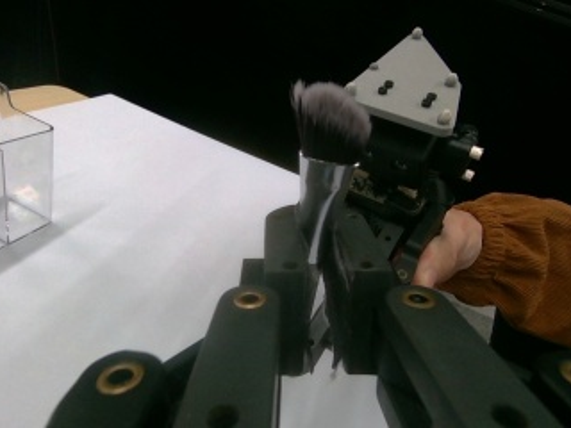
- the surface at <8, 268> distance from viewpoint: 10.5 inches
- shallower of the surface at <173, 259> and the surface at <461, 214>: the surface at <461, 214>
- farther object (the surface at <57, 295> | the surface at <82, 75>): the surface at <82, 75>
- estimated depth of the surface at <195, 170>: 18.5 inches
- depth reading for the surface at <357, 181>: 9.0 inches
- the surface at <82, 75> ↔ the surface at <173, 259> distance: 39.1 inches
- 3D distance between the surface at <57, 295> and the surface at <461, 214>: 11.1 inches
